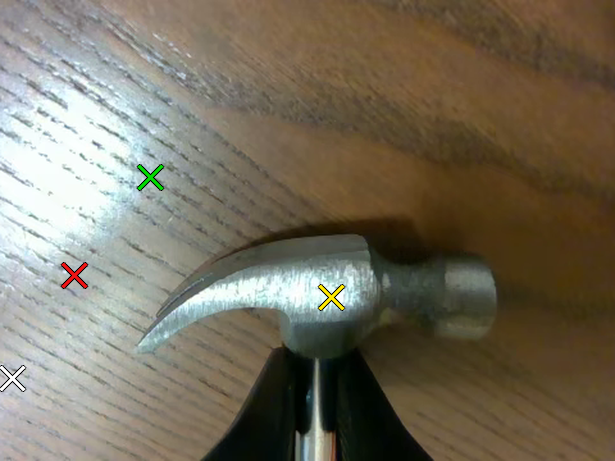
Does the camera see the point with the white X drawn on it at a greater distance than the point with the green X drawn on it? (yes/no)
yes
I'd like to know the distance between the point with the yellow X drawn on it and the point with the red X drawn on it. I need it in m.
0.059 metres or so.
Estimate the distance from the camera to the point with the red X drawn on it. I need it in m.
Maybe 0.093 metres.
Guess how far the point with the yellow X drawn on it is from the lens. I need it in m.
Depth: 0.079 metres.
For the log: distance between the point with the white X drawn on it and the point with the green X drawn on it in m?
Around 0.069 metres, point to point.
